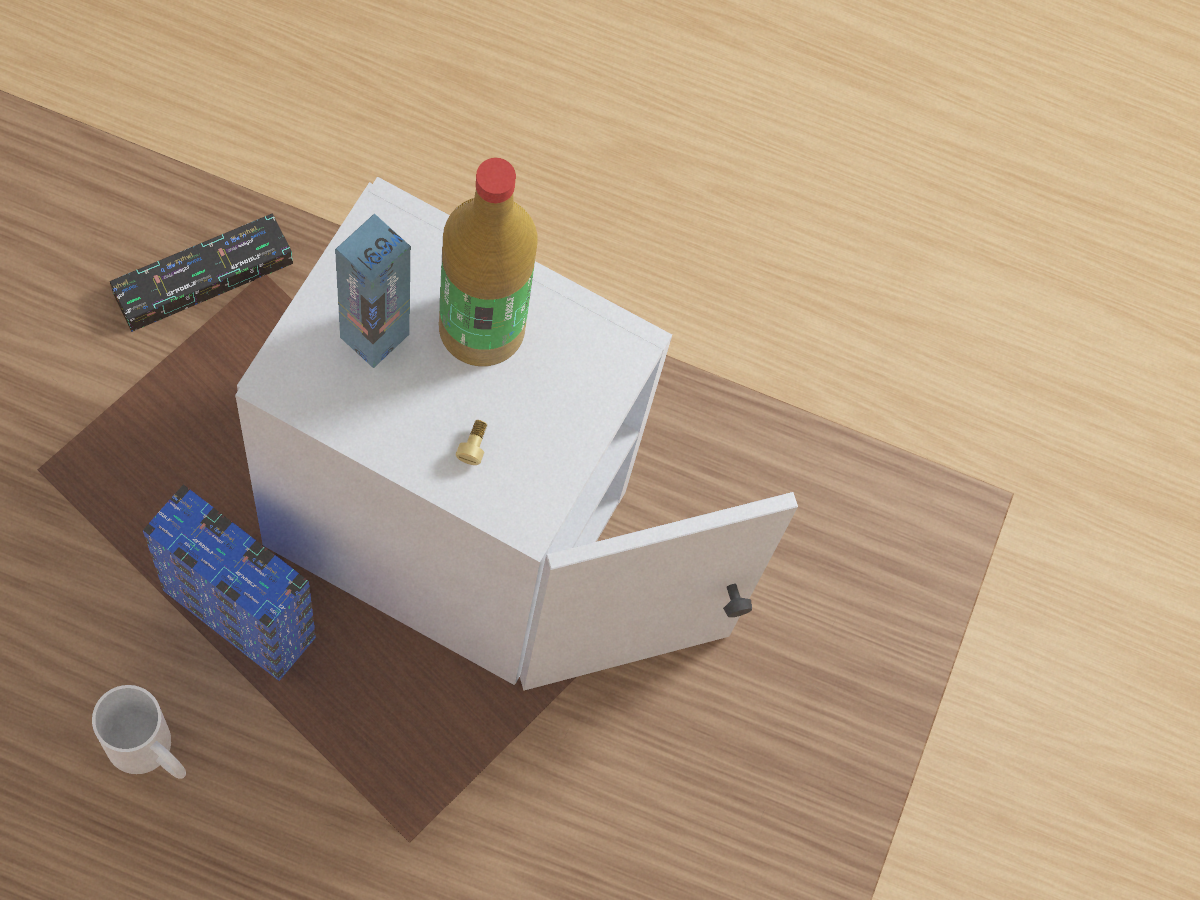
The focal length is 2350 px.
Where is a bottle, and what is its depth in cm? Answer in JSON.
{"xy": [487, 270], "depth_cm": 186.0}
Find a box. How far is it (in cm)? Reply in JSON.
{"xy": [231, 582], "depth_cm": 220.4}
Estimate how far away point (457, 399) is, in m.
2.033
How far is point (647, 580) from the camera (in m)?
2.121
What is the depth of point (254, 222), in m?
2.520
